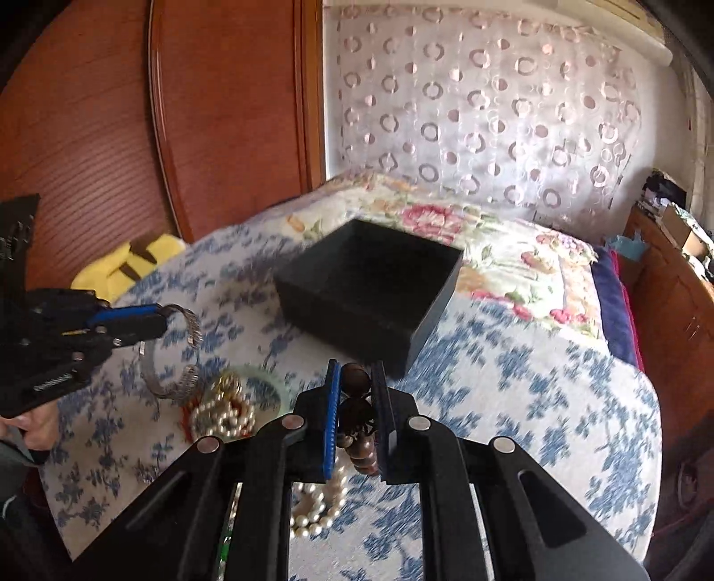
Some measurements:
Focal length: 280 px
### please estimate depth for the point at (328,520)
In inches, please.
It's about 5.0 inches away.

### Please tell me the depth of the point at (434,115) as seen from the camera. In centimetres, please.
Close to 156.0 centimetres.

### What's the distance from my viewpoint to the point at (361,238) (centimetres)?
That's 30.1 centimetres.

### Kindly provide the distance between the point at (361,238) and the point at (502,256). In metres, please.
Roughly 0.785 metres.

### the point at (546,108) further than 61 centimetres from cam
yes

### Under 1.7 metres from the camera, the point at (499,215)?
yes

